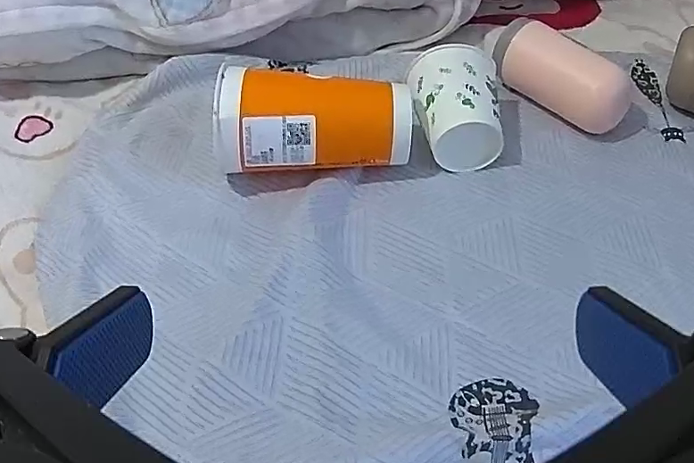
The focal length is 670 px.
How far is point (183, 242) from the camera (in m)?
0.443
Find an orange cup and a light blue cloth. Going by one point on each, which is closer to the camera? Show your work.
Orange cup: pixel (276, 120), depth ≈ 44.8 cm
Light blue cloth: pixel (346, 321), depth ≈ 39.1 cm
Comparison: 39.1 < 44.8
Closer: light blue cloth
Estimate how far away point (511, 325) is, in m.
0.388
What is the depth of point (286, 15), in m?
0.586
